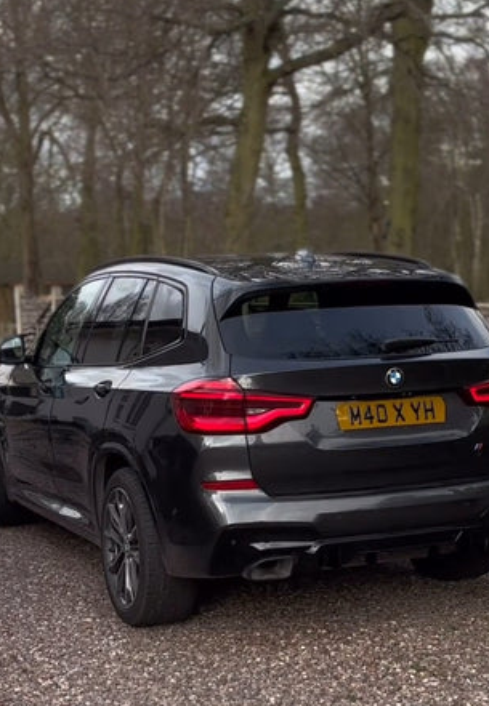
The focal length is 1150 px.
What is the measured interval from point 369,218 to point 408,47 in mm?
17443

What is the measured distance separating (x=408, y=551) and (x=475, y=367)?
2.85 ft

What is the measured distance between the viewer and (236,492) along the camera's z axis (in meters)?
4.80

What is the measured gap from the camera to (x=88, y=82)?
17.1 metres

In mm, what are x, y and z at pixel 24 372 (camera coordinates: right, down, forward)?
(-1355, 118, 7168)

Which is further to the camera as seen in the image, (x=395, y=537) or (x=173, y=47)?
(x=173, y=47)

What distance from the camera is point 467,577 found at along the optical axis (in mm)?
5962

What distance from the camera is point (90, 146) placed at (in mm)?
25394

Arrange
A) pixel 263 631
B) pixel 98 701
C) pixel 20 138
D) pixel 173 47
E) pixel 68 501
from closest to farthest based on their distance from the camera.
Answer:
1. pixel 98 701
2. pixel 263 631
3. pixel 68 501
4. pixel 173 47
5. pixel 20 138

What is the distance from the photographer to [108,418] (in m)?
5.61

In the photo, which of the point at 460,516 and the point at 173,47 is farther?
the point at 173,47

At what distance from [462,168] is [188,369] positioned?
3465 cm

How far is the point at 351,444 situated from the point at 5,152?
1114 inches

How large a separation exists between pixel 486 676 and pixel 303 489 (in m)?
1.04

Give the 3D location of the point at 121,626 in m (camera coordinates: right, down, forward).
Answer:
(-0.58, 1.28, 5.45)

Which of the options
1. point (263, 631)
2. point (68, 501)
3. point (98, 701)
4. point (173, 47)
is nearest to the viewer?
point (98, 701)

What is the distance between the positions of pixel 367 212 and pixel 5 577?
2889cm

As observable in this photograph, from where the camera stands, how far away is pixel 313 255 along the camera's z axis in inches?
226

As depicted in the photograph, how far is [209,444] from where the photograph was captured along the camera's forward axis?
4.81 m

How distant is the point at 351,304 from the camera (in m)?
5.11

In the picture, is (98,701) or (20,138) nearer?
(98,701)

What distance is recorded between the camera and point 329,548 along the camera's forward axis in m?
4.81

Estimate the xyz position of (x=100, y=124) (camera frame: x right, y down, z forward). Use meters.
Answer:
(-2.32, -3.69, 18.61)
